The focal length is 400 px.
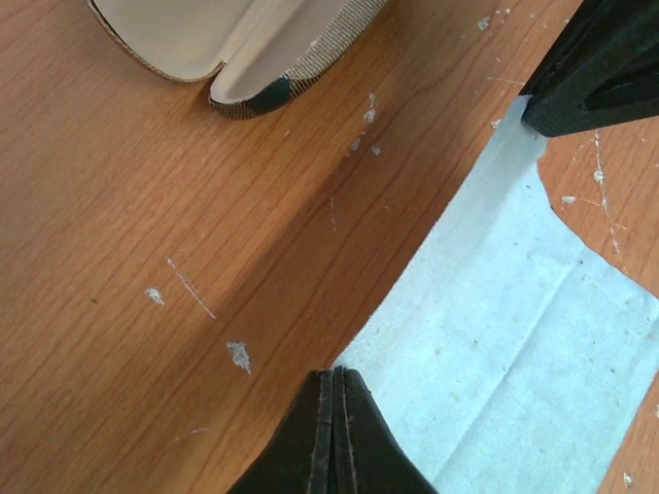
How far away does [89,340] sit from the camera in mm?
142

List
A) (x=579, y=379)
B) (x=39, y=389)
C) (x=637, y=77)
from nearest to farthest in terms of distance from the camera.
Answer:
(x=637, y=77) < (x=39, y=389) < (x=579, y=379)

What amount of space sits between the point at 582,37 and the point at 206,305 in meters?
0.145

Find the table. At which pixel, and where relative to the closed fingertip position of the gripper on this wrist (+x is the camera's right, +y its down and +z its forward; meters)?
[154, 206], offset (-0.068, -0.051, 0.062)

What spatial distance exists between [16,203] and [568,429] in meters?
0.227

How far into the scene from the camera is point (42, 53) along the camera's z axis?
0.168 m

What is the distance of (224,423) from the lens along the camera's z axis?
0.140 m

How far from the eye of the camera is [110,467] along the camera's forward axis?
0.133 meters

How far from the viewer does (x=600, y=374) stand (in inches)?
6.26

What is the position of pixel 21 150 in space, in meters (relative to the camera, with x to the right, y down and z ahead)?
(-0.120, -0.038, 0.156)

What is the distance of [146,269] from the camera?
0.150 m

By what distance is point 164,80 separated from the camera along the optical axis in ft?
0.561

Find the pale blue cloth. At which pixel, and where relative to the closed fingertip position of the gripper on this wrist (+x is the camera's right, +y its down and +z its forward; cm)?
[515, 350], offset (7.3, 0.5, 6.2)

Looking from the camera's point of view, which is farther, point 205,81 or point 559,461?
point 205,81

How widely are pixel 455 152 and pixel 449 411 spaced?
0.107 meters

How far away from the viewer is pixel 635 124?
0.631 ft

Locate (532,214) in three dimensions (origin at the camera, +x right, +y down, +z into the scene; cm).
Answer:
(8.8, -1.4, 17.1)

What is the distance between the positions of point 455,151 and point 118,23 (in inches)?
5.52
